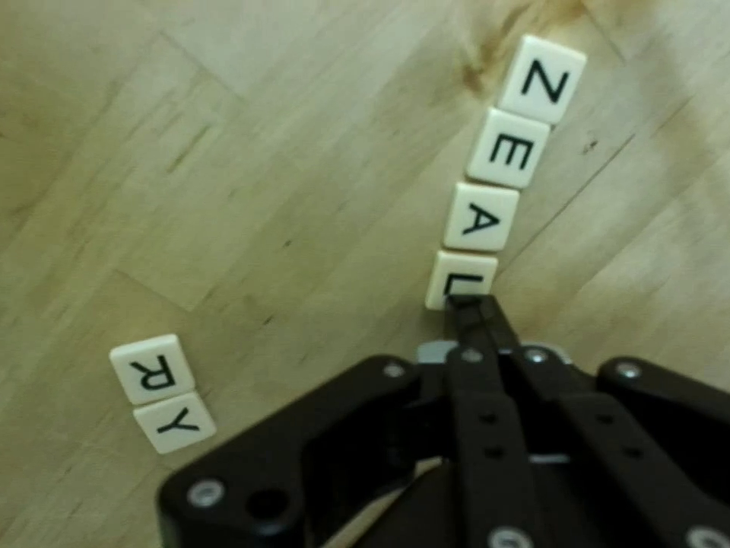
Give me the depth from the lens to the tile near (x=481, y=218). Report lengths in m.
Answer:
0.159 m
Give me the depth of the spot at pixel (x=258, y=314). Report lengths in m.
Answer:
0.162 m
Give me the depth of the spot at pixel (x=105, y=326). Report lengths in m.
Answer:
0.154 m
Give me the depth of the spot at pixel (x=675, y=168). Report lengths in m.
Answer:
0.169 m
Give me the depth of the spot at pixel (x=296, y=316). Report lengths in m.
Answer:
0.165 m
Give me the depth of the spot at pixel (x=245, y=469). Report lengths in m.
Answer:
0.091 m
